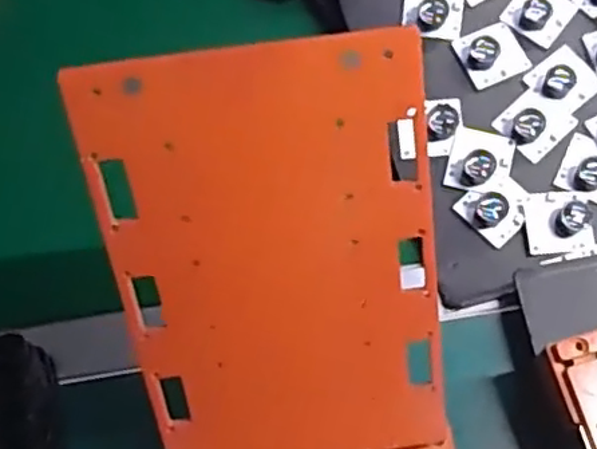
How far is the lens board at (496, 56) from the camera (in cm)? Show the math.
Opposite edges: (465, 73), (522, 47)
Physical size ~ 4.8 cm
Size in pixels = sqrt((522 - 465)**2 + (73 - 47)**2) = 63 px
Focal length ~ 760 px
Distance = focal length * physical size / size in pixels = 760 * 4.8 / 63 = 57.9 cm
